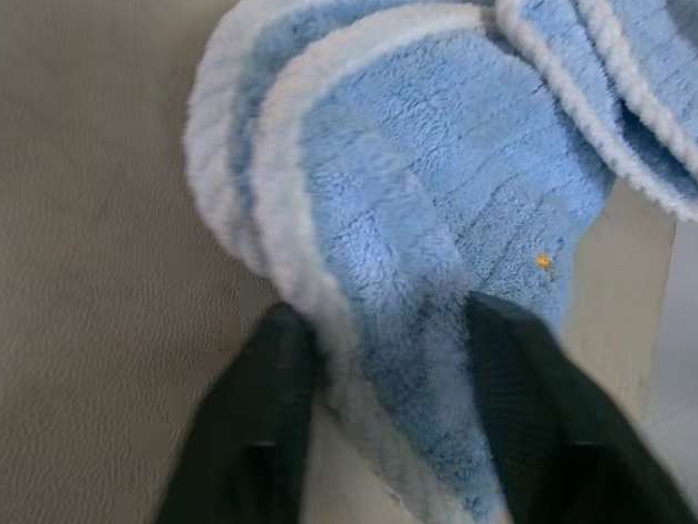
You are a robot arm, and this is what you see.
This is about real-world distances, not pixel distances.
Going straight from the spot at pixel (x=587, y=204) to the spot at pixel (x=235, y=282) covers 115 millimeters.
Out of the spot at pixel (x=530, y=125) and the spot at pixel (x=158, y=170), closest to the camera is the spot at pixel (x=158, y=170).
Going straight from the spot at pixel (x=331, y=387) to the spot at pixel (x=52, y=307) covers 55 millimeters.
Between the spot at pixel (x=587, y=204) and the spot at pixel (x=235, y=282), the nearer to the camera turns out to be the spot at pixel (x=235, y=282).
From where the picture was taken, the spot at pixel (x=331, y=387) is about 86 millimeters away.
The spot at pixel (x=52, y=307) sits 82 millimeters from the camera.
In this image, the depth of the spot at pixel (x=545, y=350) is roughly 74 millimeters.
